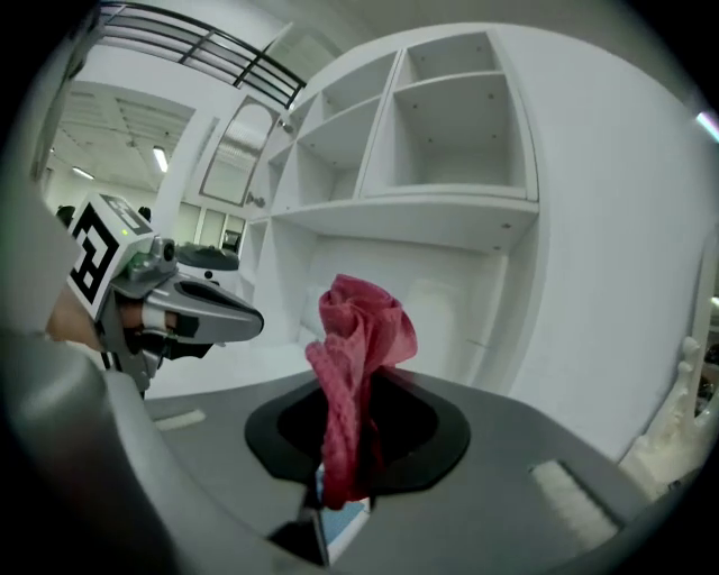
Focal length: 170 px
Depth to the cloth located at (360, 326), please. I need it in millimetres.
Answer:
95 mm.
Which one's nearer, the point at (458, 263) or the point at (326, 283)?
Answer:
The point at (458, 263).
What distance separates the point at (479, 240) from the camera (millimetres)?
Answer:
300 mm.
Guess how far the point at (228, 228) is from the lens. I need it in millimetres.
Answer:
5943 mm.
